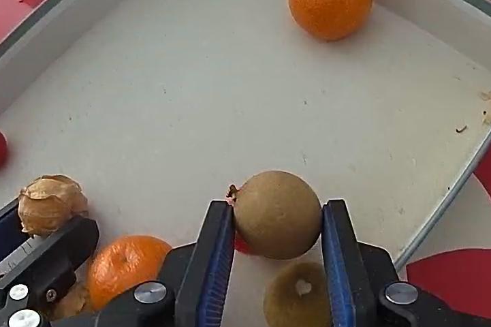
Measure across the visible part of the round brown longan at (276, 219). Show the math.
Physical size ≈ 2.5 cm
Edges: (266, 171), (286, 260)
Size in the image = sqrt((286 - 266)^2 + (260 - 171)^2) = 91 px
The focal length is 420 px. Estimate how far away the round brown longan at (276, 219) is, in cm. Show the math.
Distance from the camera = focal length * physical size / size in the image = 420 * 2.5 / 91 = 11.5 cm
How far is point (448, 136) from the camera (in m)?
0.157
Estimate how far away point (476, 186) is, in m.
0.147
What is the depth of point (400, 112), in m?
0.166
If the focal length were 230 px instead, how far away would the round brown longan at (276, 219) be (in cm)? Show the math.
Distance from the camera = focal length * physical size / size in the image = 230 * 2.5 / 91 = 6.3 cm
